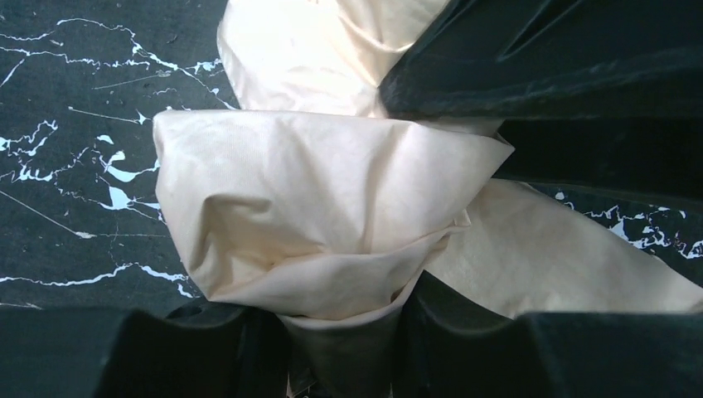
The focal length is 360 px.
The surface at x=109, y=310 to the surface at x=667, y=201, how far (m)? about 0.122 meters
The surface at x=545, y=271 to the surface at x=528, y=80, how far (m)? about 0.129 meters
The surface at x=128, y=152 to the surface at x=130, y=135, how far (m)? about 0.007 meters
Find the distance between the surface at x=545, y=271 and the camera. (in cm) about 17.0 centimeters
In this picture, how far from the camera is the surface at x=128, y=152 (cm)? about 14.4 centimeters
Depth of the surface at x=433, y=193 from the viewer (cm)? about 8.6 centimeters
